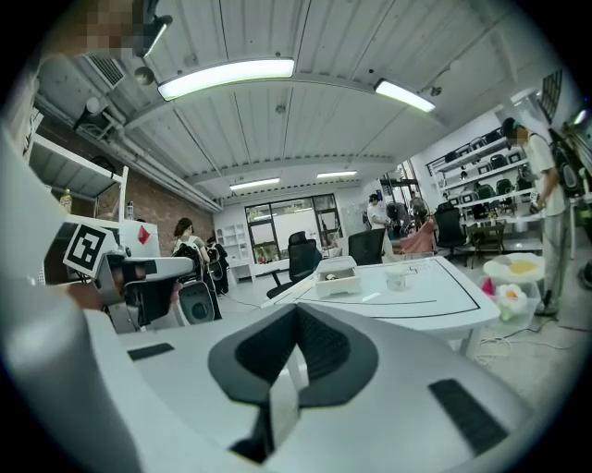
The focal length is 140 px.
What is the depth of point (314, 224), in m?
4.364
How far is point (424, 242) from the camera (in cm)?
209.1
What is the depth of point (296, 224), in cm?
429.8
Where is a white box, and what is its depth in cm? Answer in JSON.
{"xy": [342, 266], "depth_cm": 64.1}
